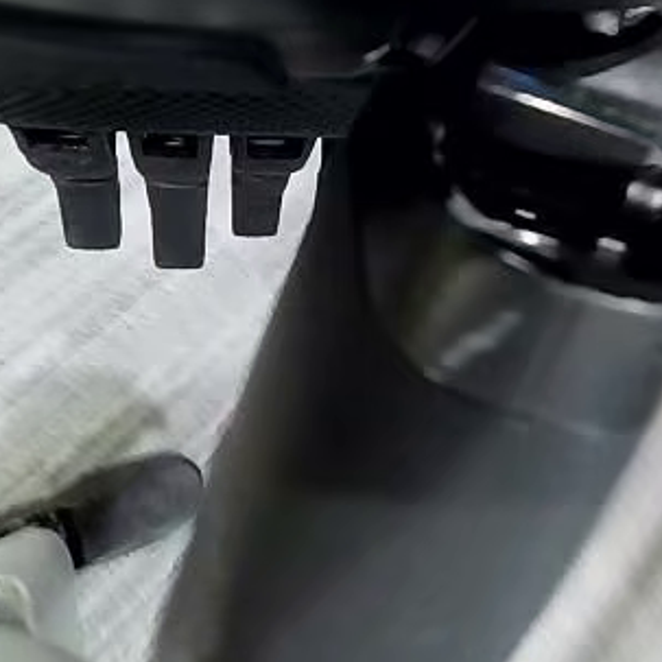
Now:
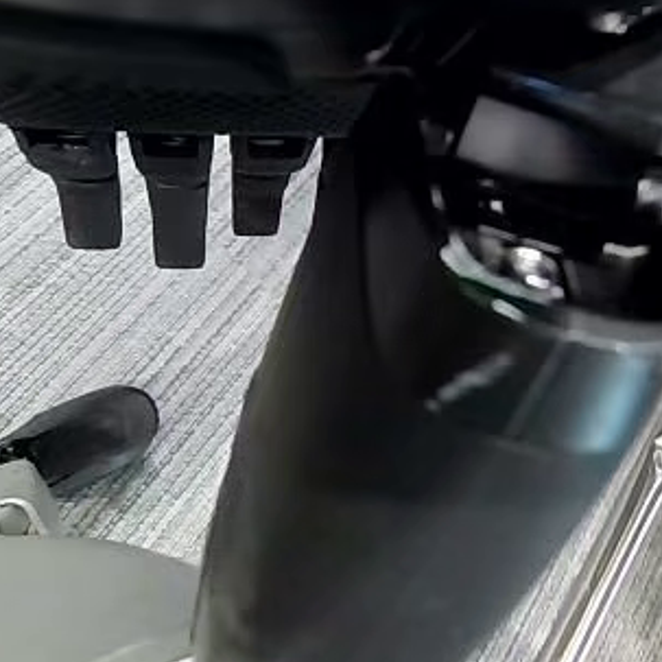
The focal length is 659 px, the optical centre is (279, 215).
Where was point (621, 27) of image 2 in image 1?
on the gripper
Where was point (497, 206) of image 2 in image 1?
moved
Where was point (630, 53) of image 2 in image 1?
on the gripper
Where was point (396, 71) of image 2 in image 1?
on the gripper
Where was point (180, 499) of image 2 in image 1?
hidden
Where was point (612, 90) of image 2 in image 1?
moved
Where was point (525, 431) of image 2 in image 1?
on the gripper
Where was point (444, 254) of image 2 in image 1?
moved
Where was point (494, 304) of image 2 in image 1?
moved
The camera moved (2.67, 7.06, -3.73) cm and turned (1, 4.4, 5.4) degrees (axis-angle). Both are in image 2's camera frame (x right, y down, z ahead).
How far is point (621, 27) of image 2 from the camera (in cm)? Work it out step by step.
Match in image 1: it moves with the camera, so can't triangulate
Depth by eye ≈ 7.0 cm
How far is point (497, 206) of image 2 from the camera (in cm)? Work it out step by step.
Match in image 1: it moved, so can't triangulate
Depth by eye ≈ 7.2 cm
